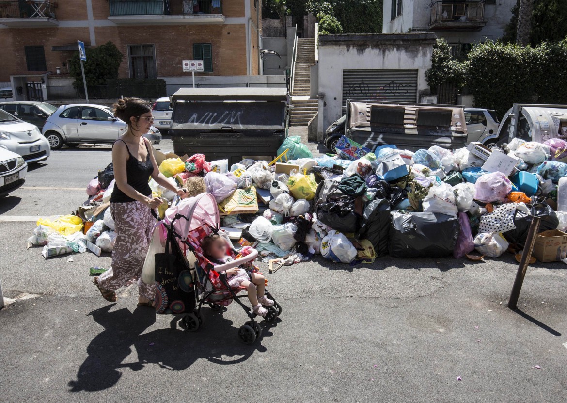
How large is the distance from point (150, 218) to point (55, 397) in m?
1.67

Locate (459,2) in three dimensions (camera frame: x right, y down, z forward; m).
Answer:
(9.43, -10.63, 23.80)

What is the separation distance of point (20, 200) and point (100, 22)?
72.1 ft

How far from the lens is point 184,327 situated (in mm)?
3934

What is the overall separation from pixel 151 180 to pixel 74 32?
24.3 meters

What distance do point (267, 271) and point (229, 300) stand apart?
1375 mm

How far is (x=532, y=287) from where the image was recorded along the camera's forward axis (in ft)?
15.8

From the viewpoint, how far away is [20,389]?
316 centimetres

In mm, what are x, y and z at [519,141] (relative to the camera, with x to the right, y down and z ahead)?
(3849, -979, 7246)

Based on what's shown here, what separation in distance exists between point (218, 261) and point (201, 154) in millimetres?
3201

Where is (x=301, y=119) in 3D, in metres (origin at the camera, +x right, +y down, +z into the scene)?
(0.85, -3.85, 20.92)

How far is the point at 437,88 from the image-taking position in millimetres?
18172

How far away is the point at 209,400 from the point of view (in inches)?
121

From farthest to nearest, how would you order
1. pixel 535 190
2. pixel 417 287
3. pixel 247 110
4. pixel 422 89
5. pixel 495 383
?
1. pixel 422 89
2. pixel 247 110
3. pixel 535 190
4. pixel 417 287
5. pixel 495 383

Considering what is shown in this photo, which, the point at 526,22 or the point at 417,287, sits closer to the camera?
the point at 417,287

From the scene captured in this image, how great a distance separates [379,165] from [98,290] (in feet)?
13.4

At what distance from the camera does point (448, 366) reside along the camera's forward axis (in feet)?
11.3

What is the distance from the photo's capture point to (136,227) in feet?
13.2

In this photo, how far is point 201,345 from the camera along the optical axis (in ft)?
12.2

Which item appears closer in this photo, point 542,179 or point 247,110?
point 542,179

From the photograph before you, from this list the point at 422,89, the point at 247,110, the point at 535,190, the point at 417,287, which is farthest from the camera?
the point at 422,89

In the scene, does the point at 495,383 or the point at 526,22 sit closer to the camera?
the point at 495,383

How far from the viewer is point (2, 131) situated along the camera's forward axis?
407 inches
